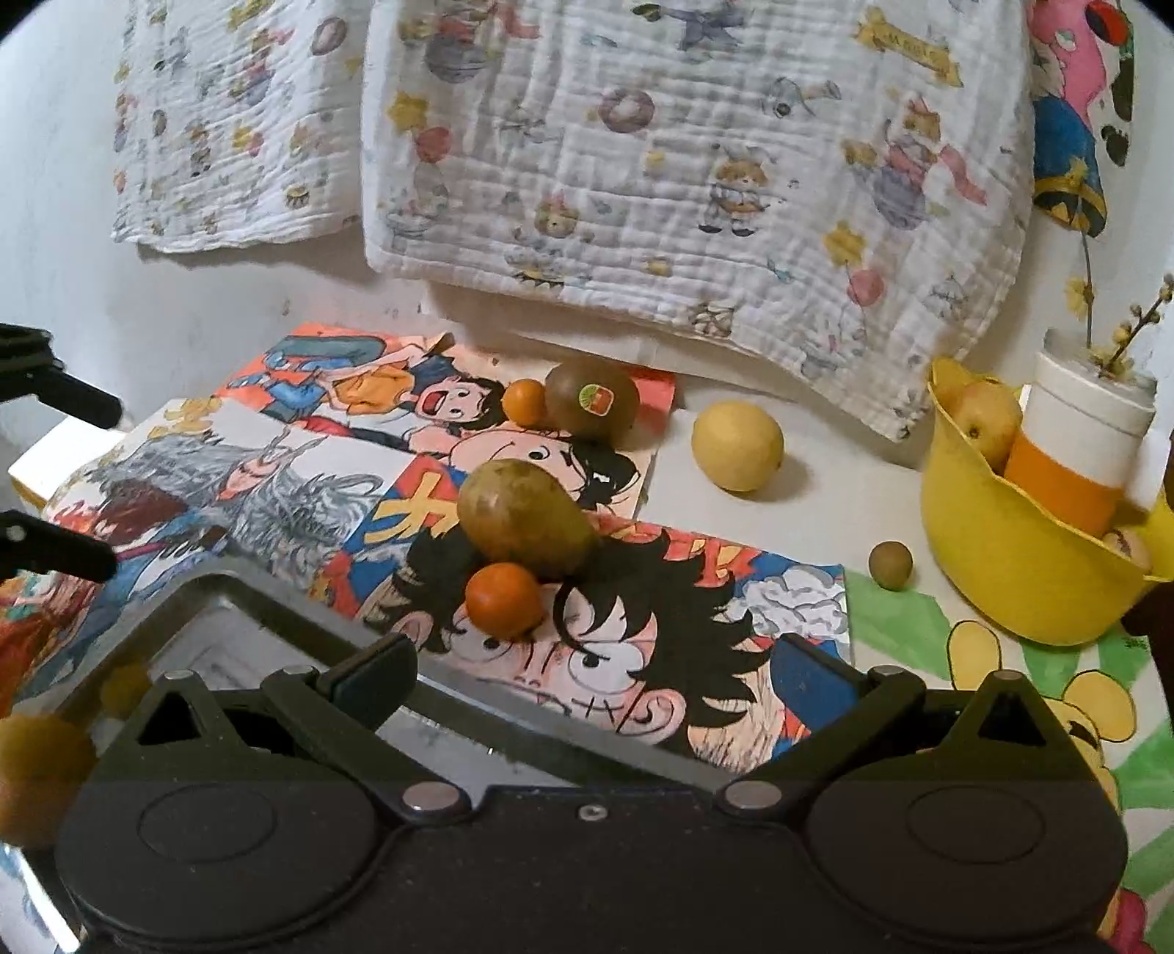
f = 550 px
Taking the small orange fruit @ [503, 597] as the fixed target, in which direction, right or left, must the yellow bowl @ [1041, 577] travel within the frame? left
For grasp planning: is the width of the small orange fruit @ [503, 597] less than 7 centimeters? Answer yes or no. yes
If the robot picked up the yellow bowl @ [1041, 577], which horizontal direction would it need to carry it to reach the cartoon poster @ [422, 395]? left
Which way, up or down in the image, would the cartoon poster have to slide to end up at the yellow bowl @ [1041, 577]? down
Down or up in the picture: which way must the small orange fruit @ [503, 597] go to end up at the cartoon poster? up
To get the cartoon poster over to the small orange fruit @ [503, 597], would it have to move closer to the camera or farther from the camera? closer
